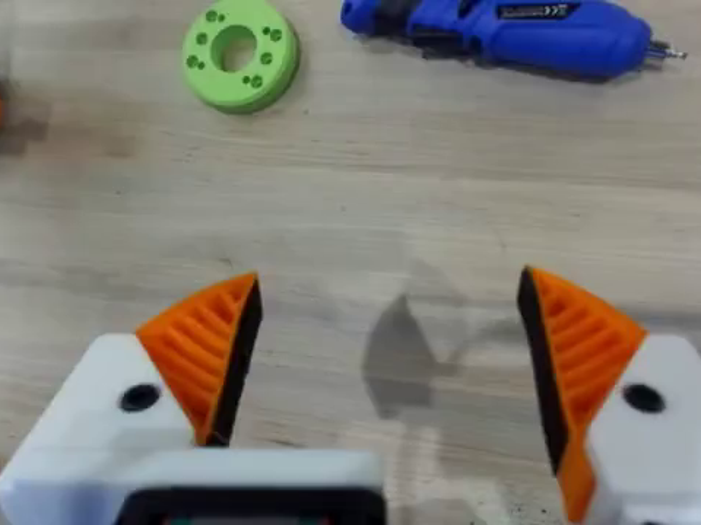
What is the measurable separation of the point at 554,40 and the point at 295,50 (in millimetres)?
187

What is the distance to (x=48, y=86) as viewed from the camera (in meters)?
0.469

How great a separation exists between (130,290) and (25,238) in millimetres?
111

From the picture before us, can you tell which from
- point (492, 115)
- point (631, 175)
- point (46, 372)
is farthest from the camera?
point (46, 372)

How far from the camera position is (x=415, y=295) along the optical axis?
372 millimetres

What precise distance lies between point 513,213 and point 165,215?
265mm

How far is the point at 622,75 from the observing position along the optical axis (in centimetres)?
35.3

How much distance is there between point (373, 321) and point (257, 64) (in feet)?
0.683

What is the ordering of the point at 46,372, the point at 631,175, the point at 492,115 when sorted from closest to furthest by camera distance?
the point at 631,175 → the point at 492,115 → the point at 46,372

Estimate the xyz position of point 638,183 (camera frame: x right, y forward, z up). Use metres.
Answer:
(0.191, 0.343, 0.053)

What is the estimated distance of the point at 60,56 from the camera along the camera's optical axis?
0.470 m

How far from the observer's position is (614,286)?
34.1 centimetres

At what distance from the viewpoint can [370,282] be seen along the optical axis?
0.382 metres

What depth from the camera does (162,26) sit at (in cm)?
44.8

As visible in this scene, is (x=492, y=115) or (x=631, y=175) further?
(x=492, y=115)

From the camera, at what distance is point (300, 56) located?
41.4 cm

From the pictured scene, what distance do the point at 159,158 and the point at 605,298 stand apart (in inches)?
13.72

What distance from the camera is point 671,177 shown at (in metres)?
0.339

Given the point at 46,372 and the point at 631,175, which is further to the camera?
the point at 46,372

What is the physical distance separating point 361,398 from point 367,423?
0.017 m

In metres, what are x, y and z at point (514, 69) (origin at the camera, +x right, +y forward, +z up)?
(0.116, 0.372, 0.137)

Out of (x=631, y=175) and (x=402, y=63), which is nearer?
(x=631, y=175)

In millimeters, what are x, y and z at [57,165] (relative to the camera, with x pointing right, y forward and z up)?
(-244, 458, 81)
